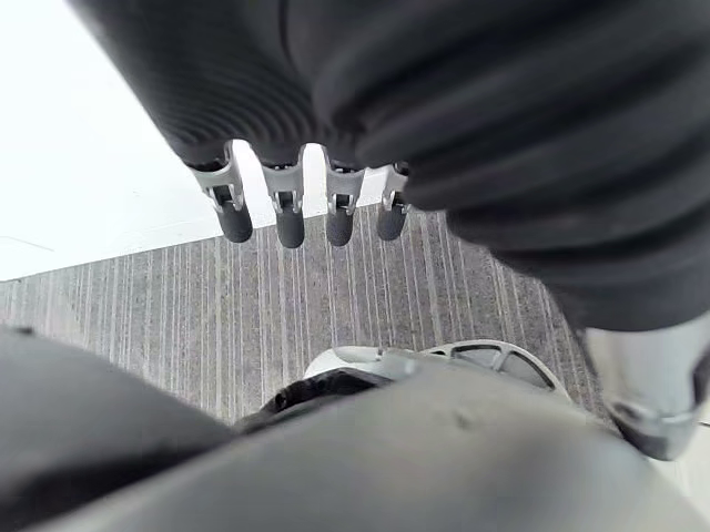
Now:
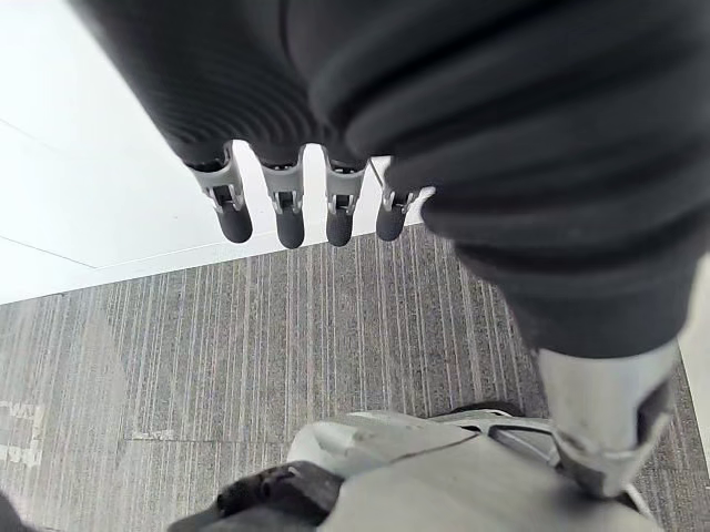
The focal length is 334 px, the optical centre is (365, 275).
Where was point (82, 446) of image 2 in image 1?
hidden
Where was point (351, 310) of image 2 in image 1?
[322, 287]
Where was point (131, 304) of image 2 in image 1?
[95, 288]
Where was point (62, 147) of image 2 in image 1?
[15, 127]
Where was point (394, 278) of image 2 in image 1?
[362, 255]
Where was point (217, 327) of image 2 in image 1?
[189, 308]
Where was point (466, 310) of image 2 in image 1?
[429, 284]
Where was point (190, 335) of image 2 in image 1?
[160, 317]
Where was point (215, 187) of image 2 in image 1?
on the gripper
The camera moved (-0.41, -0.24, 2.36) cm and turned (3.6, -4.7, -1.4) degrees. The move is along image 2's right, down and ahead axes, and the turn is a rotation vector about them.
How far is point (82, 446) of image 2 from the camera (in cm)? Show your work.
In image 1: hidden, so can't triangulate
Estimated depth ≈ 72.2 cm
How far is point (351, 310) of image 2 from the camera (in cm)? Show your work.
In image 1: (322, 287)
Lens distortion: small
Without the rotation = (322, 287) rotated by (-3.6, 4.7, 1.4) degrees = (349, 307)
Parallax in y = 307 − 310 = -3 px, too small to triangulate
Estimated depth ≈ 60.9 cm
